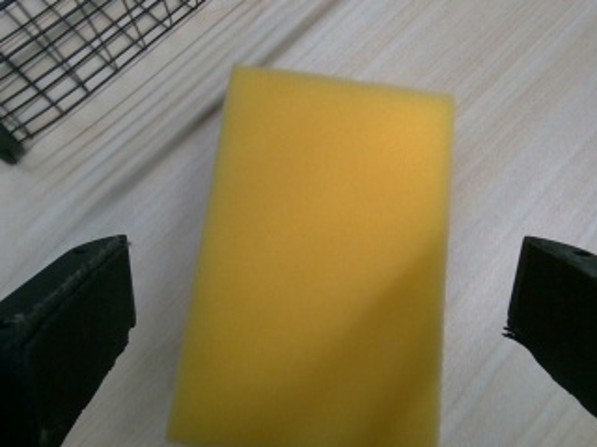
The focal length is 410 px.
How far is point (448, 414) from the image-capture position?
0.137 meters

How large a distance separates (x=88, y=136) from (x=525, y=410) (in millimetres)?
181

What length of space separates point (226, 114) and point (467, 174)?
0.092 m

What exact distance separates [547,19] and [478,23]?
29 mm

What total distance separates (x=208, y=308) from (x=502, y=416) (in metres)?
0.107

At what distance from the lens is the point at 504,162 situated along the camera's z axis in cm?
15.5

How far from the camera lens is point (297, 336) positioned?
108mm

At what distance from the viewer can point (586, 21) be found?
0.168 m

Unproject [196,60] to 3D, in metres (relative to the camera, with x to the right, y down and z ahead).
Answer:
(-0.039, -0.062, 0.153)

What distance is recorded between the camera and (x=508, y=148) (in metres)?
0.156

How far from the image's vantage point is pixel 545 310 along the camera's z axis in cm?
8.0

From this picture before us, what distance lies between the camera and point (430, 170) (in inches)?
4.72

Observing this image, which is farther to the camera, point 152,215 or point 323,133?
point 152,215

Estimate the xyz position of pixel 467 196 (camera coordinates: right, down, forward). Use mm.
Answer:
(62, -10, 151)

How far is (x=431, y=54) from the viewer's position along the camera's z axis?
6.32 inches

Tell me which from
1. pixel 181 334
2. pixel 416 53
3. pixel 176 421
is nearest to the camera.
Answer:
pixel 176 421

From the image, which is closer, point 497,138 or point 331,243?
point 331,243

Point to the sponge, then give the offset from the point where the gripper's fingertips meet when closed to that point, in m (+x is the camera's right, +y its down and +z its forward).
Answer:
[319, 259], offset (0.000, 0.003, -0.001)
